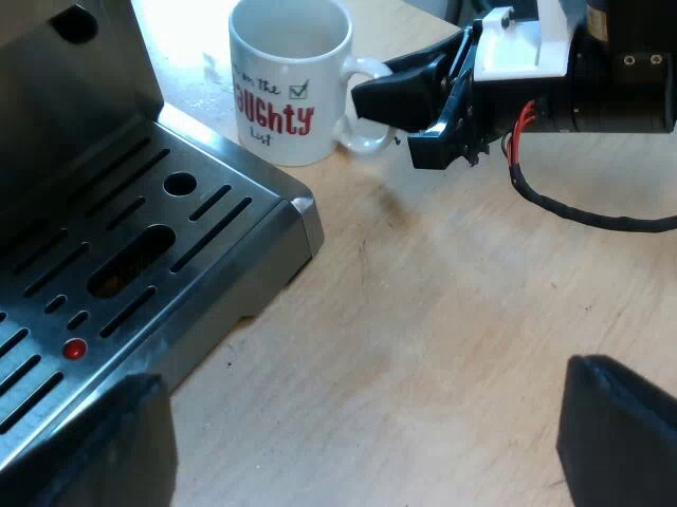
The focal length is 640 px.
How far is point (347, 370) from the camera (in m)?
0.38
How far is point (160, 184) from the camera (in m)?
0.37
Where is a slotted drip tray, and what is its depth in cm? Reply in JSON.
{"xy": [138, 224], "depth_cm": 35.6}
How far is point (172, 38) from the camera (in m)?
0.54
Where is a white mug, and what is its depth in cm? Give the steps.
Position in the image: (294, 63)
Edge pixels: (234, 85), (389, 74)
Apparent size = √((389 - 234)² + (85 - 74)²) = 155 px
True size ≈ 10.2 cm
Depth = focal length × true size / apparent size = 640 × 10.2 / 155 = 42.1 cm
